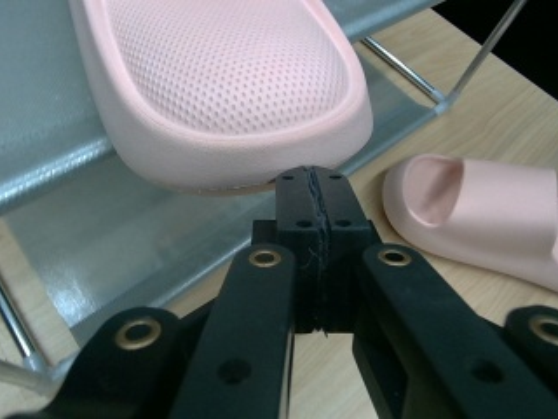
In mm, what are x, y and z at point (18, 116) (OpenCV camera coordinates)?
(-96, -34, 139)

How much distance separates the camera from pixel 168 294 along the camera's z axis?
29.6 centimetres

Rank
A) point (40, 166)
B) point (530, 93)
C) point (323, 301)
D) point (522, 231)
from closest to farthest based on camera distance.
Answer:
1. point (323, 301)
2. point (40, 166)
3. point (522, 231)
4. point (530, 93)

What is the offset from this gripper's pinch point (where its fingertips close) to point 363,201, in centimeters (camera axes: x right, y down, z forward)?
(7.7, -0.3, 26.2)

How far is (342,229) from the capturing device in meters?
0.085

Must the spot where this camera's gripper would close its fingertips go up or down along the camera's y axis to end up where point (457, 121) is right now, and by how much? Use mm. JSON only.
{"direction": "up", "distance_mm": 100}

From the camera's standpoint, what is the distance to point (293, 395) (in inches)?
10.73

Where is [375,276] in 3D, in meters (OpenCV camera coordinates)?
(0.018, 0.013, 0.072)

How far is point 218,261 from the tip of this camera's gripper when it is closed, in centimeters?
22.0

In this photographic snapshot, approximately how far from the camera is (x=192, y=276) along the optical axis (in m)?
0.305

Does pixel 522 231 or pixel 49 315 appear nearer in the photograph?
pixel 49 315

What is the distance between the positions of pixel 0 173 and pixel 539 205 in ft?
1.119

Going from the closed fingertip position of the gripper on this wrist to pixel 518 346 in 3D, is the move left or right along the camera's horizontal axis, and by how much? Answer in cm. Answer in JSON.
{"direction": "right", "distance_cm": 3.2}

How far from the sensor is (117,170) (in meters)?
0.346

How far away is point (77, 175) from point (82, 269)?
19.4cm

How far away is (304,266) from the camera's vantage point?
88 millimetres

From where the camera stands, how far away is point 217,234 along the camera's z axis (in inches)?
12.92

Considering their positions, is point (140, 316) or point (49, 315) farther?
point (49, 315)

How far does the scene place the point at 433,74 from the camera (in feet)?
1.596

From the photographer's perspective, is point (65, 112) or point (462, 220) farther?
point (462, 220)

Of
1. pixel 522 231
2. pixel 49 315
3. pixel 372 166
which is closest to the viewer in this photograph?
pixel 49 315

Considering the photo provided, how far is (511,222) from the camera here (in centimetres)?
30.3

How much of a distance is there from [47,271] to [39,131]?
0.646 ft

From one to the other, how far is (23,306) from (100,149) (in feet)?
0.706

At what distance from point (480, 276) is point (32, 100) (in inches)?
14.16

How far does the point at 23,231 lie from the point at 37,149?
0.217 m

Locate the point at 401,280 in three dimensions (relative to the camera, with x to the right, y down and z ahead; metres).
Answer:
(0.023, 0.013, 0.070)
